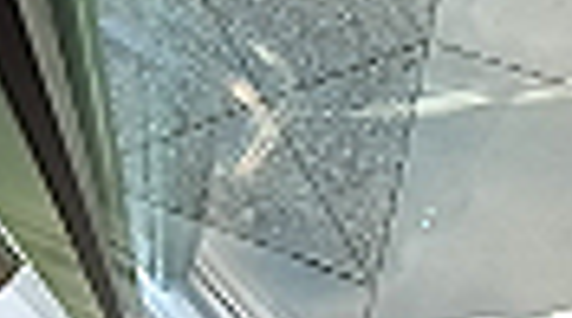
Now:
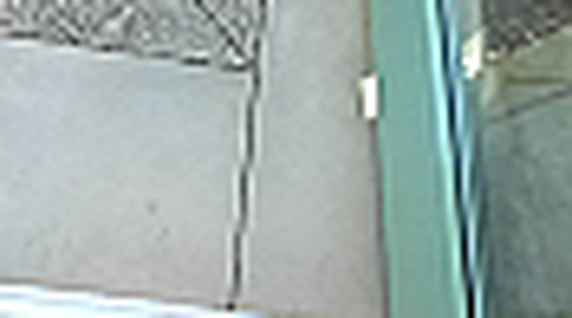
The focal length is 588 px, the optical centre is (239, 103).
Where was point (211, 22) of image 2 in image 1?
[337, 230]
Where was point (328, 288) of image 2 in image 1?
out of view
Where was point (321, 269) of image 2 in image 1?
out of view
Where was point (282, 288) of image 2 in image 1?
out of view
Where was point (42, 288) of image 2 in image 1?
out of view
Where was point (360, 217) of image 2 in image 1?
out of view
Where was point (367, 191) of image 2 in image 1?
out of view
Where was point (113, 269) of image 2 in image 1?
out of view
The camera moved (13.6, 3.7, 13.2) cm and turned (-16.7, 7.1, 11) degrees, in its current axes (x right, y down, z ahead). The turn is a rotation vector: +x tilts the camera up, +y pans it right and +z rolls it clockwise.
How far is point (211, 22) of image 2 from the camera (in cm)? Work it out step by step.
Match in image 1: (337, 230)
Lens distortion: small
Without the rotation = (337, 230) rotated by (16.7, -7.1, -11) degrees = (268, 43)
Shift in x = 268 − 211 = 57 px
Pixels from centre = 268 − 239 = 29 px
Depth = (focal length × move right − pixels from centre × move ahead) / shift = (588 × 13.6 − 29 × 13.2) / 57 = (7996.8 − 382.8) / 57 = 7614 / 57 = 133.6 cm
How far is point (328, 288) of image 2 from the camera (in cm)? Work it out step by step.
Match in image 1: out of view, so can't triangulate
Depth ≈ 119.8 cm
